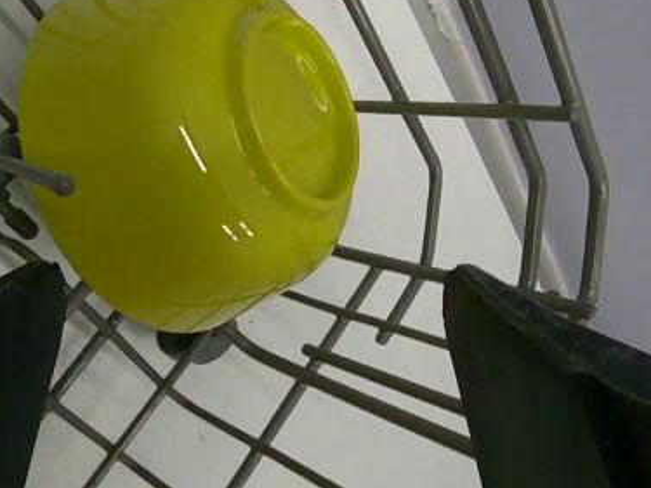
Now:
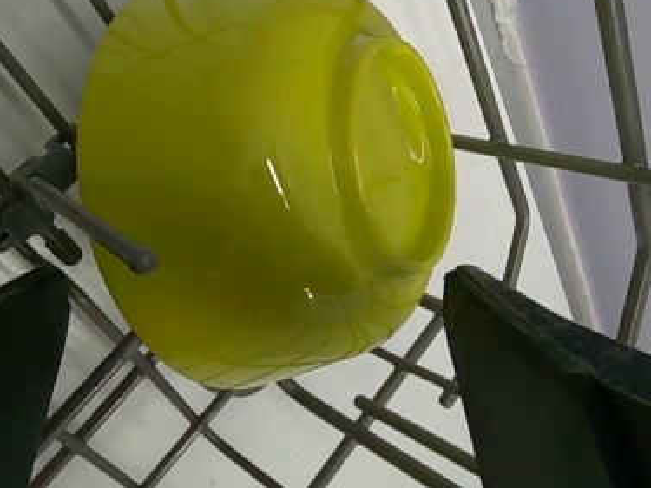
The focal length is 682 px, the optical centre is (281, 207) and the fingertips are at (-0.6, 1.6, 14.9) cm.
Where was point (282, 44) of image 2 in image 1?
[185, 24]
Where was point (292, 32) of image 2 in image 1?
[194, 13]
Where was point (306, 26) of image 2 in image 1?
[205, 8]
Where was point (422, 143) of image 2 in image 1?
[324, 97]
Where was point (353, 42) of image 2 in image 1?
[245, 18]
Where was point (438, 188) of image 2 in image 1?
[343, 136]
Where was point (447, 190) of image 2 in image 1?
[351, 136]
